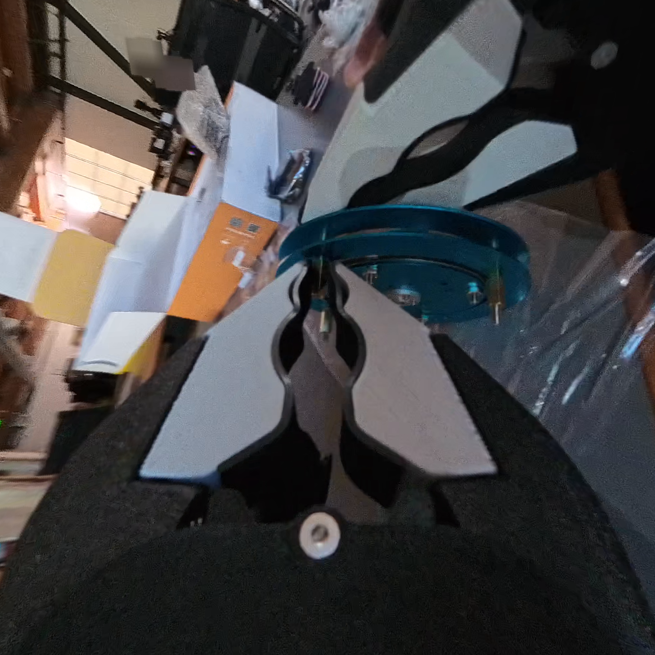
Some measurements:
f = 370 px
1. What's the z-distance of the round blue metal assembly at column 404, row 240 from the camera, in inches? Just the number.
5
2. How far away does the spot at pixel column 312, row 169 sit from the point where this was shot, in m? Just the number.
0.45
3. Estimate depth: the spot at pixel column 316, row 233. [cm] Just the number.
15
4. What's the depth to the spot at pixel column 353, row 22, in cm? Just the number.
42
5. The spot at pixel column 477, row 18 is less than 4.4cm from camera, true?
no
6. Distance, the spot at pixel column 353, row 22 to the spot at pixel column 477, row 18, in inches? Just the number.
18
